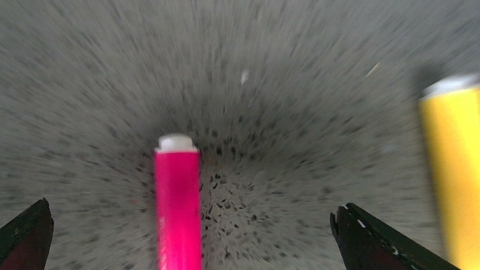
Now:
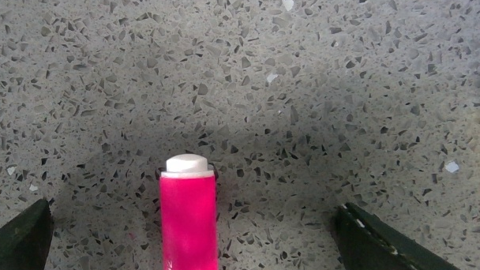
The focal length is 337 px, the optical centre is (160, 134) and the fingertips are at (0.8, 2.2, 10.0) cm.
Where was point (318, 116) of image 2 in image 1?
[281, 108]
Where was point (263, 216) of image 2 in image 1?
[237, 186]
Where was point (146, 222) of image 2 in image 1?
[145, 191]
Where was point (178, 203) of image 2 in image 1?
[168, 172]
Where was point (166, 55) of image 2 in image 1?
[162, 61]
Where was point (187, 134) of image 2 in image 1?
[178, 123]
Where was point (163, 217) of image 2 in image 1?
[158, 184]
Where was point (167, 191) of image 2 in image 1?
[160, 163]
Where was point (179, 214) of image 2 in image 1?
[169, 181]
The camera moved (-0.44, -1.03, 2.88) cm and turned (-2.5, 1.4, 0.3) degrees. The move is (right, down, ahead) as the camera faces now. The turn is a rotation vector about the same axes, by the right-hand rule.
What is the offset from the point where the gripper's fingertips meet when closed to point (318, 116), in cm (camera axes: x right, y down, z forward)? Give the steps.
Same point in image 1: (281, 108)
Lens distortion: small
With the camera's turn undone = (281, 108) rotated by (2.5, -1.4, -0.3) degrees = (272, 93)
Disparity in x = 272 - 318 = -46 px
Pixels from centre = 272 - 160 = 112 px
Depth = (focal length · move right - pixels from centre · move ahead) / disparity = (337 · (-0.44) - 112 · 2.88) / (-46) = (-148.28 - 322.56) / (-46) = -470.84 / (-46) = 10.2 cm
Right of the camera = (x - centre x) · depth / focal length = (318 - 160) · 10.2 / 337 = 4.8 cm
Down from the camera = (y - centre y) · depth / focal length = (116 - 134) · 10.2 / 337 = -0.5 cm
Offset = (right, down, depth) - fingertips = (4.8, -0.5, 10.2) - (0.8, 2.2, 10.0) = (4.0, -2.7, 0.2) cm
Between the fingers? no
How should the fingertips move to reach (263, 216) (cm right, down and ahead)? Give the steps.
Same point in image 1: (237, 186)
Lens distortion: small
With the camera's turn undone = (237, 186) rotated by (2.5, -1.4, -0.3) degrees = (228, 170)
Disparity in y = 170 - 216 = -46 px
Pixels from centre = 170 - 134 = 36 px
Depth = (focal length · move down - pixels from centre · move ahead) / disparity = (337 · (-1.03) - 36 · 2.88) / (-46) = (-347.11 - 103.68) / (-46) = -450.79 / (-46) = 9.8 cm
Right of the camera = (x - centre x) · depth / focal length = (263 - 160) · 9.8 / 337 = 3.0 cm
Down from the camera = (y - centre y) · depth / focal length = (216 - 134) · 9.8 / 337 = 2.4 cm
Offset = (right, down, depth) - fingertips = (3.0, 2.4, 9.8) - (0.8, 2.2, 10.0) = (2.2, 0.2, -0.2) cm
Between the fingers? maybe
